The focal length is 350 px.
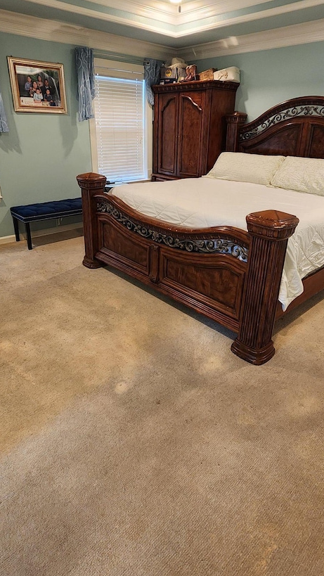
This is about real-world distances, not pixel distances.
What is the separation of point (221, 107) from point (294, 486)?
4.10 metres

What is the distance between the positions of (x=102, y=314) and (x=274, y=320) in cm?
125

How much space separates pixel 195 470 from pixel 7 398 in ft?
3.41

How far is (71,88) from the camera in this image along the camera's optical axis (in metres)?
4.02

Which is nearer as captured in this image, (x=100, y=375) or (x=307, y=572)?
(x=307, y=572)

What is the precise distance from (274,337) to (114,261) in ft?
5.08

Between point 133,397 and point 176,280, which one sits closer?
point 133,397

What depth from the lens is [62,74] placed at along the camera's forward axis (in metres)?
3.87

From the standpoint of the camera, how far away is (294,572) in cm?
119

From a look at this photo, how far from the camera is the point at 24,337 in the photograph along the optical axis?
2.37 m

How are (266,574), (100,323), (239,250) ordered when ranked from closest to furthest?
1. (266,574)
2. (239,250)
3. (100,323)

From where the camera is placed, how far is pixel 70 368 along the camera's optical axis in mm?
2093

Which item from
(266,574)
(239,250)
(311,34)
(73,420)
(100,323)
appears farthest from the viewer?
(311,34)

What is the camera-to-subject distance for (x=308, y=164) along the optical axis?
3.35 m

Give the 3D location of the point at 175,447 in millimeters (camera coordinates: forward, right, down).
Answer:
(1617, 61, 711)

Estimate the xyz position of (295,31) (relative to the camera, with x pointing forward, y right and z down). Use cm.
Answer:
(347, 141, -271)

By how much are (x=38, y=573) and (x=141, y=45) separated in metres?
5.16

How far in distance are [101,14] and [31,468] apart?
386 centimetres

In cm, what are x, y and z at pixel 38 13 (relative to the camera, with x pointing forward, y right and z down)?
(322, -121, -268)

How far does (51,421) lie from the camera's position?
1748mm

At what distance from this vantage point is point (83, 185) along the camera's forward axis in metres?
3.09

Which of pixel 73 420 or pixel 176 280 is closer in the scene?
pixel 73 420

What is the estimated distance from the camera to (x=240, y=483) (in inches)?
58.0
